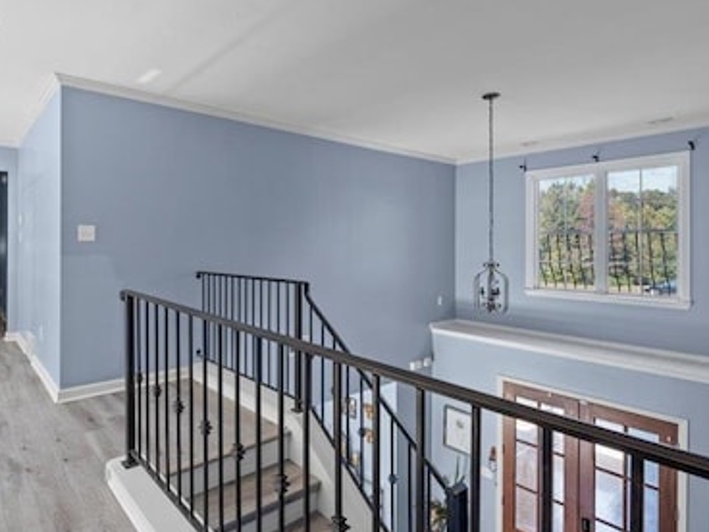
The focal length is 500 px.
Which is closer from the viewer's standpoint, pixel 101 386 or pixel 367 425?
pixel 101 386

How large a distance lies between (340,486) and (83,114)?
11.4 ft

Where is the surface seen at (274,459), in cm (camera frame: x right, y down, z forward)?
(-54, 122, 318)

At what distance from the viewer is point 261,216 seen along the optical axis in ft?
16.4

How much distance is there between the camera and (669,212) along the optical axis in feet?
20.4

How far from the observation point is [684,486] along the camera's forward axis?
5690mm

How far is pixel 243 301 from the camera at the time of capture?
4701 mm

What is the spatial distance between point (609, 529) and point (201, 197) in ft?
17.9

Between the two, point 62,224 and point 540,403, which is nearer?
point 62,224

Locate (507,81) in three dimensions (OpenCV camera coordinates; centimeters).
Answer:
(118, -152, 430)

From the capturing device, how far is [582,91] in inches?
184

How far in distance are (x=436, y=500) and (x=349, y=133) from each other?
17.7 feet

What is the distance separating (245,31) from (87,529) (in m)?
2.83

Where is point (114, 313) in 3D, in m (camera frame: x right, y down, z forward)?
(-2.00, 0.39, 3.81)

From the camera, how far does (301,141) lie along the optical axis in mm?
5455

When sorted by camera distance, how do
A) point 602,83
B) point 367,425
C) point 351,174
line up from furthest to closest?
point 367,425 → point 351,174 → point 602,83

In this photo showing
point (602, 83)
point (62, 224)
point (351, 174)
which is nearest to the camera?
point (62, 224)

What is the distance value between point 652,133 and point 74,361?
6.36 meters

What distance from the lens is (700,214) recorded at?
234 inches

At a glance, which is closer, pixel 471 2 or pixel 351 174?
pixel 471 2

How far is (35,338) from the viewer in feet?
14.5

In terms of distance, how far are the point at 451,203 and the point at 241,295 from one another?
4306 millimetres

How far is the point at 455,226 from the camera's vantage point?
8027 millimetres
